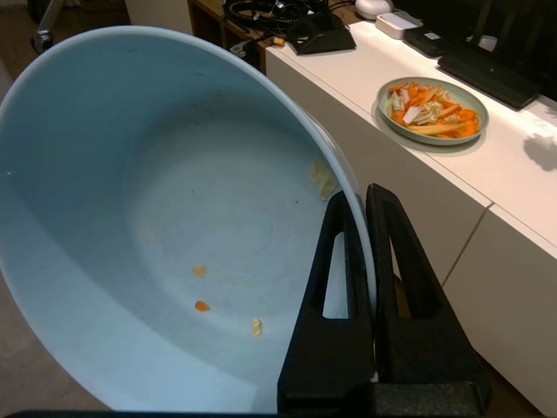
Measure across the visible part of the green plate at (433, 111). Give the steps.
Actual size ≈ 20.1 cm
Edge pixels: (377, 98), (487, 125)
Size in the image = sqrt((487 - 377)^2 + (125 - 98)^2) = 113 px
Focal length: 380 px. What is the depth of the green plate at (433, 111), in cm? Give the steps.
Depth = focal length * actual size / size in the image = 380 * 20.1 / 113 = 67.6 cm
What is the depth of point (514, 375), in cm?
67.0
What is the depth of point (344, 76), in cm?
76.3
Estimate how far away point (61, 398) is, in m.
0.693
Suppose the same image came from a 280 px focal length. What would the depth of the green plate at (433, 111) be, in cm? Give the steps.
Depth = focal length * actual size / size in the image = 280 * 20.1 / 113 = 49.8 cm
